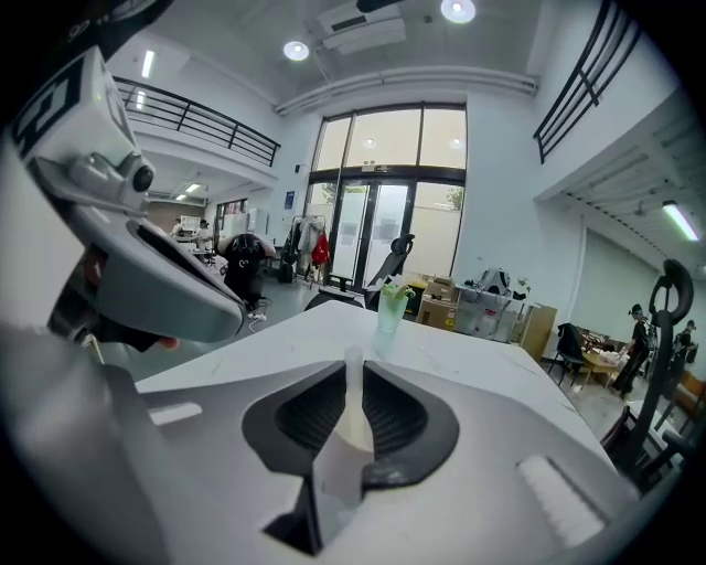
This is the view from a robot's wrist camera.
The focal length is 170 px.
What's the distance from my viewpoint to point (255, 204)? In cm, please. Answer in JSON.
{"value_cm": 421}

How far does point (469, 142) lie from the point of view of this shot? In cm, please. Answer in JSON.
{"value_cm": 192}

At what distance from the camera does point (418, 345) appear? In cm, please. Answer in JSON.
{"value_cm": 38}

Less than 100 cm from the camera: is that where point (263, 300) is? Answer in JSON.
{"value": false}

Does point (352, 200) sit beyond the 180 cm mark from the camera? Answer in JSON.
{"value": true}

